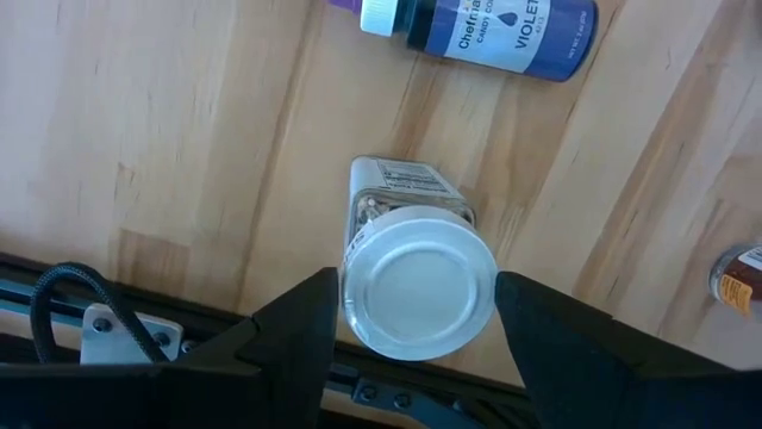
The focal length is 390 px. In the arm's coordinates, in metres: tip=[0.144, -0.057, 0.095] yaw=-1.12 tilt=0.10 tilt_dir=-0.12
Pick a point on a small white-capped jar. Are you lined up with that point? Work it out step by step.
Small white-capped jar: at (411, 268)
Going straight down, the gripper lands at: (420, 285)
Gap right in the image ≈ -0.004 m
Gap up in the image ≈ 0.008 m
Image right, in the arm's axes = (cos(yaw), sin(yaw)) = (cos(-1.12), sin(-1.12)) = (0.436, -0.900)
Image up, in the arm's axes = (-sin(yaw), cos(yaw)) = (0.900, 0.436)
Move = gap right × image right + gap up × image up = -0.004 × (0.436, -0.900) + 0.008 × (0.900, 0.436) = (0.005, 0.007) m
New position = tip + move = (0.144, -0.057) + (0.005, 0.007) = (0.149, -0.050) m
Distance to move = √(0.005² + 0.007²) = 0.009 m
Lined up (within 0.02 m)? 0.009 < 0.02, so yes
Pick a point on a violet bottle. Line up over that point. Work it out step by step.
Violet bottle: at (494, 25)
Going straight down, the gripper lands at: (420, 285)
Gap right in the image ≈ 0.032 m
Gap up in the image ≈ 0.078 m
Image right, in the arm's axes = (cos(yaw), sin(yaw)) = (cos(-1.12), sin(-1.12)) = (0.436, -0.900)
Image up, in the arm's axes = (-sin(yaw), cos(yaw)) = (0.900, 0.436)
Move = gap right × image right + gap up × image up = 0.032 × (0.436, -0.900) + 0.078 × (0.900, 0.436) = (0.084, 0.005) m
New position = tip + move = (0.144, -0.057) + (0.084, 0.005) = (0.228, -0.052) m
Distance to move = √(0.084² + 0.005²) = 0.084 m
Lined up before moving (within 0.02 m)? 0.084 ≥ 0.02, so no
